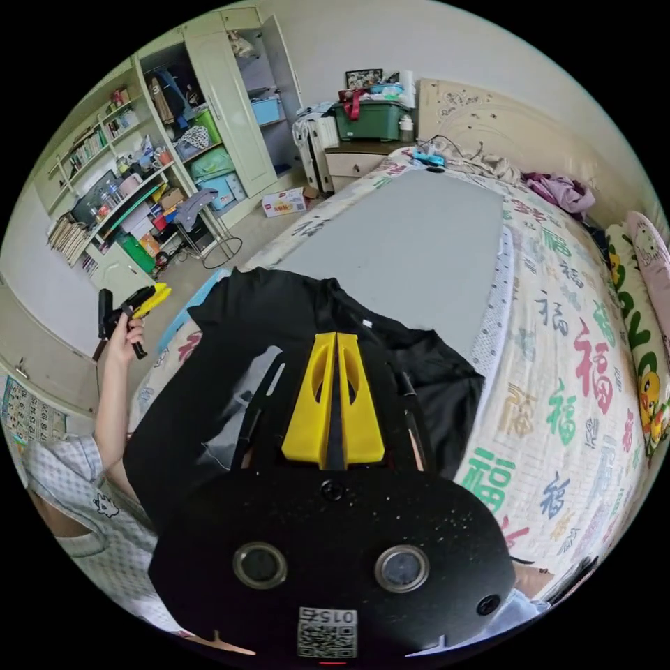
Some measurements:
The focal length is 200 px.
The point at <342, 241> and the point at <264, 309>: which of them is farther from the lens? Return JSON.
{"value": "point at <342, 241>"}
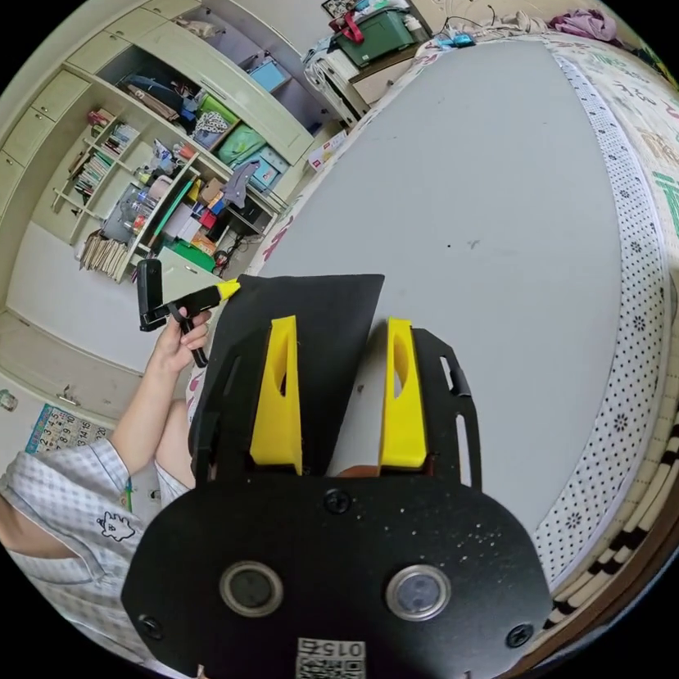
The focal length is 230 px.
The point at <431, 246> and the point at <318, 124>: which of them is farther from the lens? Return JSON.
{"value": "point at <318, 124>"}
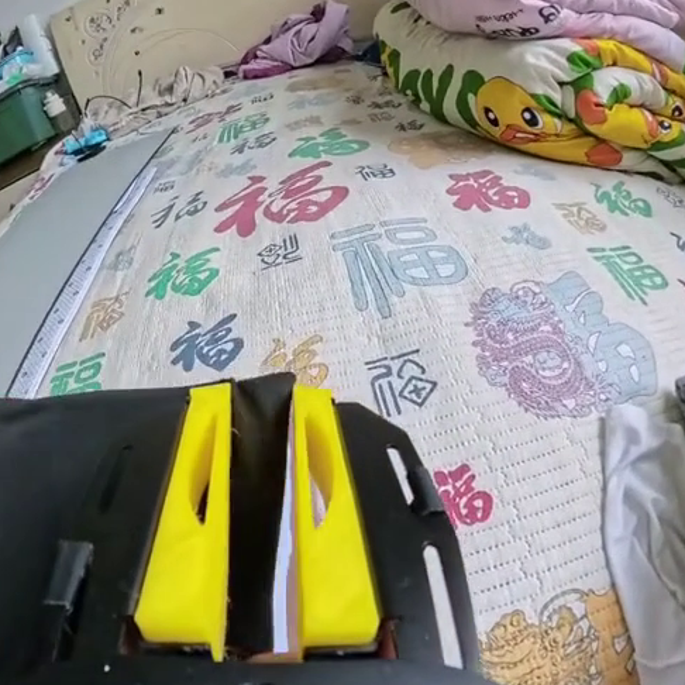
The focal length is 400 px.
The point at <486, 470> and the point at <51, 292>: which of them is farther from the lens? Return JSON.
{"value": "point at <51, 292>"}
